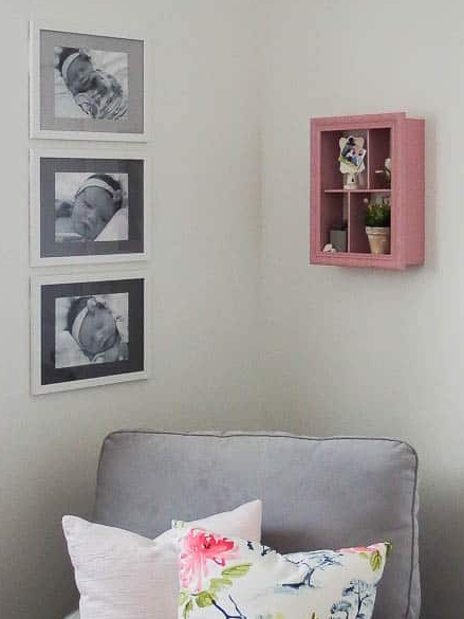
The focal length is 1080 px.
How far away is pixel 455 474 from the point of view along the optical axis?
286 centimetres

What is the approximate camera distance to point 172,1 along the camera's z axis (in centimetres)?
308

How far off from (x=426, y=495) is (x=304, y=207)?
912 mm

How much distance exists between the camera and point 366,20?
2990mm

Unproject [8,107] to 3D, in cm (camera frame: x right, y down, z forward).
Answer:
(-57, -52, 277)

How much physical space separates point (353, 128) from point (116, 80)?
67 cm

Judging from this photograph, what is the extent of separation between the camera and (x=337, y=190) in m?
2.92

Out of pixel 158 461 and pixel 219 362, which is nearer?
pixel 158 461

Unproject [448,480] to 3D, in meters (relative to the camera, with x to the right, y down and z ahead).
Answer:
(0.58, 0.46, 2.88)

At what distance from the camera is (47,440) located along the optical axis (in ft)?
9.61

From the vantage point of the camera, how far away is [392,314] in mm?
2991

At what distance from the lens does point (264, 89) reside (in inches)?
131

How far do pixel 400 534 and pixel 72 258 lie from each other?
3.69 ft

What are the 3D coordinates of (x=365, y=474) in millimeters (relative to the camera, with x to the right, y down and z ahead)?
(318, 392, 2573)

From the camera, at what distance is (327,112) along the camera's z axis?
3124mm

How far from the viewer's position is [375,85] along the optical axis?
298 cm

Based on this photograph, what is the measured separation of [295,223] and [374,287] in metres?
0.37

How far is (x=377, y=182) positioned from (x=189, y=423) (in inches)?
36.6

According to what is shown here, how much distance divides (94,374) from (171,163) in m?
0.65

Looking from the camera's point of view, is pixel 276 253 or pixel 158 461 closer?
pixel 158 461
